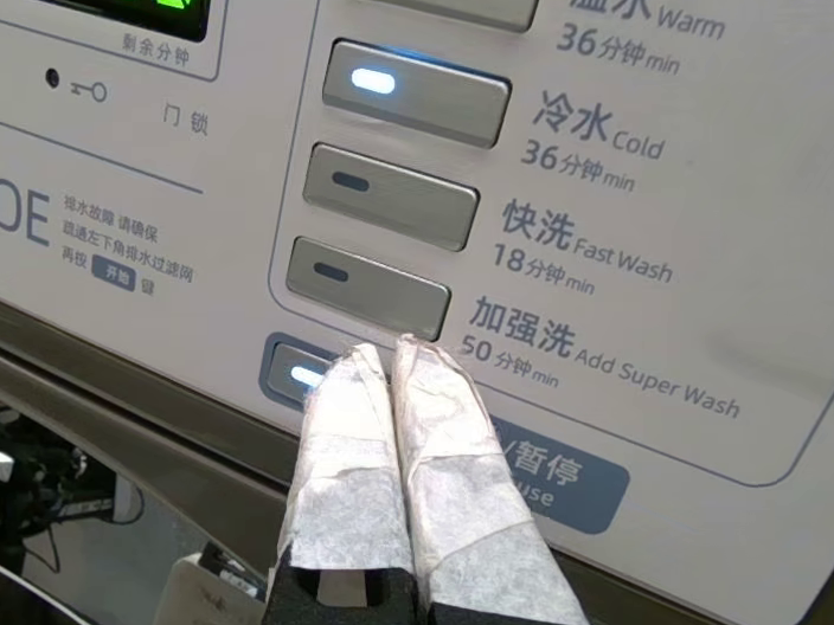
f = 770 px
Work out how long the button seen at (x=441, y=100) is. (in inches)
I'd say 1.1 in.
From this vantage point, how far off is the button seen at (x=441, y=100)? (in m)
0.116 m, roughly.
